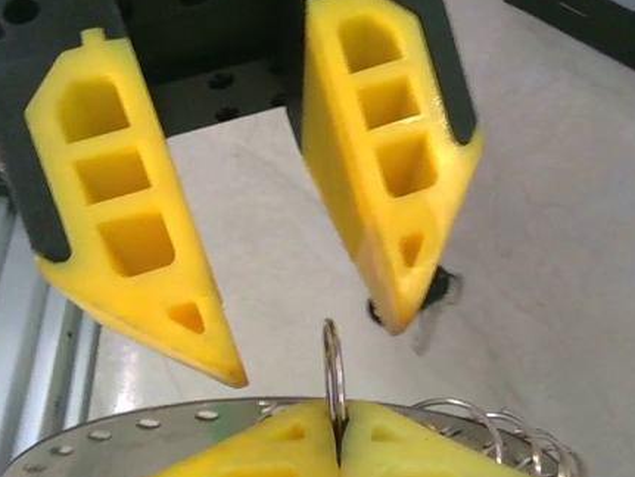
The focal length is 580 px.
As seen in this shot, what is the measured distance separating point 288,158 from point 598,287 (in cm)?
19.8

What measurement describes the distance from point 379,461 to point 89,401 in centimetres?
25.5

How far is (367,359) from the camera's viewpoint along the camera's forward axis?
11.60 inches

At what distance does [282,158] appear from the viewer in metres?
0.37

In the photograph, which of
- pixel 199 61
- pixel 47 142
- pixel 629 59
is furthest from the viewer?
pixel 629 59

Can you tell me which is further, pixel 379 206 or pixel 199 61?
pixel 199 61

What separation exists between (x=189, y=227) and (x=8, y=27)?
0.05 meters

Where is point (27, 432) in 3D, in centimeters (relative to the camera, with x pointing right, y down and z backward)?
(-13.9, 9.3, -28.2)

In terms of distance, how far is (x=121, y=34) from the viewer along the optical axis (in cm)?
9.9

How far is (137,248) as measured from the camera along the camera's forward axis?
0.339ft

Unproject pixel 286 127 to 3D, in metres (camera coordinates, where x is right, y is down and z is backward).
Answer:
(-0.021, -0.074, -0.385)

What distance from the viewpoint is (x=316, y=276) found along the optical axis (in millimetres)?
322

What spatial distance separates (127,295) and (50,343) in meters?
0.24

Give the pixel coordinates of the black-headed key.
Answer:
(436,295)

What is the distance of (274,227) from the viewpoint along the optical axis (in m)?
0.34

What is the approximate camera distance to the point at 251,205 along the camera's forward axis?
1.150 ft

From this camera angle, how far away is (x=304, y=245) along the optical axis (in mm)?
334

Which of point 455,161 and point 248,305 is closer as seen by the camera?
point 455,161
